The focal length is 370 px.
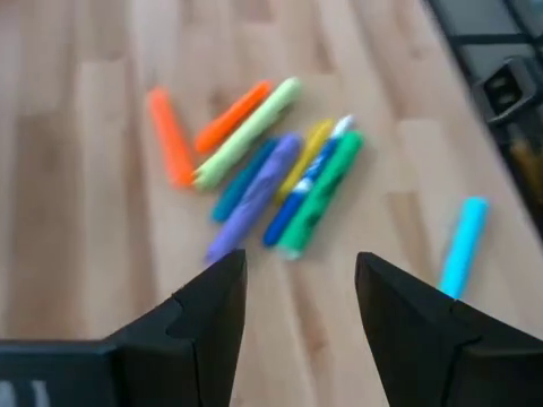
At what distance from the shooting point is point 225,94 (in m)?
0.313

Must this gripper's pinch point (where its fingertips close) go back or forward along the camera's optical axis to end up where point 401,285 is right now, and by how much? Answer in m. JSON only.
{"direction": "back", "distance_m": 0.027}

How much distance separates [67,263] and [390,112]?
293mm

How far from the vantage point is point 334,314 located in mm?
258

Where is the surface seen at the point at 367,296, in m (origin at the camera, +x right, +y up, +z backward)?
(0.025, -0.025, -0.096)

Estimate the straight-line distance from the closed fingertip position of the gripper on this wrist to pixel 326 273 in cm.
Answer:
16.4

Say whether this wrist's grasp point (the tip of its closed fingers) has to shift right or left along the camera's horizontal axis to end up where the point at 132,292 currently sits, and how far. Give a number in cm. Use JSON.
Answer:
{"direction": "left", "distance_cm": 10.1}

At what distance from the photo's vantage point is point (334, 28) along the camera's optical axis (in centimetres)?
37.0

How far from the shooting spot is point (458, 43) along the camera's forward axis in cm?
40.2

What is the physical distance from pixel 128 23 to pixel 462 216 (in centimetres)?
33.5

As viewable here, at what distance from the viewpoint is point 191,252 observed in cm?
25.5

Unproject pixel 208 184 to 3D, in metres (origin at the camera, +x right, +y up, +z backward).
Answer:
(-0.045, 0.013, -0.267)

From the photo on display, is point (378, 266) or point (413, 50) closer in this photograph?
point (378, 266)

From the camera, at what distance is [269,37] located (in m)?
0.348

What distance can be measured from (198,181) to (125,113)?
86 mm

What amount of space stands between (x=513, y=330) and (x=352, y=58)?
0.341 metres

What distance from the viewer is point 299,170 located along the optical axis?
0.287 metres

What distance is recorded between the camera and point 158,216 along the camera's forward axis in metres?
0.260

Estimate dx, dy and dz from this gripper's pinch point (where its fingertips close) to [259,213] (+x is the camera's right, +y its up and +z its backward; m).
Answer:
(-0.020, 0.013, -0.158)

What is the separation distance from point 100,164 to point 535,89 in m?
0.363

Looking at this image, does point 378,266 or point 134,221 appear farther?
point 134,221

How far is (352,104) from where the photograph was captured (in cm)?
33.6

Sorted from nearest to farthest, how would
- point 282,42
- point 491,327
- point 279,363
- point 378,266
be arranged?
point 491,327
point 378,266
point 279,363
point 282,42

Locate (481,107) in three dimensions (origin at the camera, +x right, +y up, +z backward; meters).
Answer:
(0.205, 0.093, -0.355)

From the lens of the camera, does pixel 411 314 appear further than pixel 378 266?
No

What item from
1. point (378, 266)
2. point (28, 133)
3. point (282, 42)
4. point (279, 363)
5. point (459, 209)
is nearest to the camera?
point (378, 266)

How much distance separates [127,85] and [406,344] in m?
0.293
